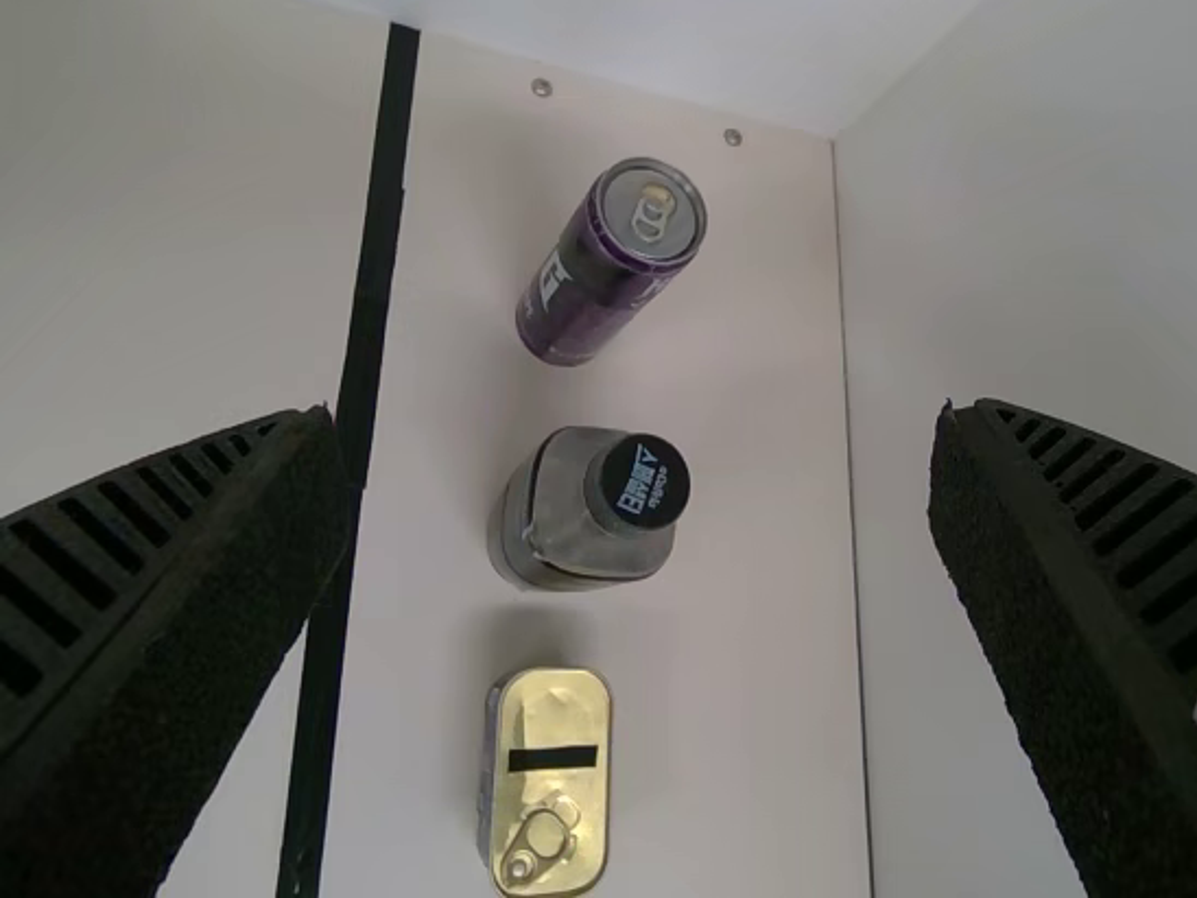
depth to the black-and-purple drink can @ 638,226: 39 cm
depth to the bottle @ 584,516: 35 cm
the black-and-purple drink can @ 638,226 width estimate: 5 cm
